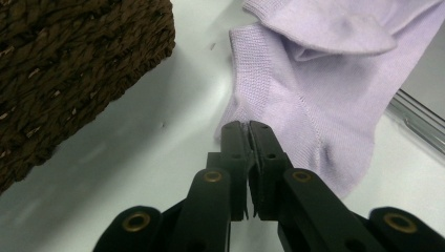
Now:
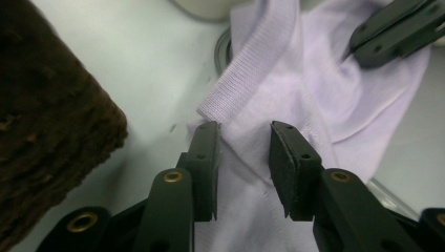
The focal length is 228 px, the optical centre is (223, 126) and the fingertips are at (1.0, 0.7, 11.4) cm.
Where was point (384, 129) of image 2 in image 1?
[420, 42]
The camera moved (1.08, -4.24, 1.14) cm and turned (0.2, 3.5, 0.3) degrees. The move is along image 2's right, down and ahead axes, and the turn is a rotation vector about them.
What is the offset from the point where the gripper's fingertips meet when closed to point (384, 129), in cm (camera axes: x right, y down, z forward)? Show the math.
Match in image 1: (420, 42)
Lens distortion: small
With the camera's turn undone = (420, 42) rotated by (-0.2, -3.5, -0.3) degrees = (396, 46)
Parallax in y = 46 − 129 = -83 px
Pixels from centre = 46 − 126 = -80 px
Depth = (focal length × move down − pixels from centre × move ahead) ÷ parallax = (228 × (-4.24) − (-80) × 1.14) ÷ (-83) = (-966.72 − (-91.2)) ÷ (-83) = -875.52 ÷ (-83) = 10.5 cm
Right of the camera = (x − centre x) × depth ÷ focal length = (384 − 223) × 10.5 ÷ 228 = 7.4 cm
Down from the camera = (y − centre y) × depth ÷ focal length = (129 − 126) × 10.5 ÷ 228 = 0.1 cm
Offset = (right, down, depth) − fingertips = (7.4, 0.1, 10.5) − (1.0, 0.7, 11.4) = (6.4, -0.6, -0.9) cm
Between the fingers? no
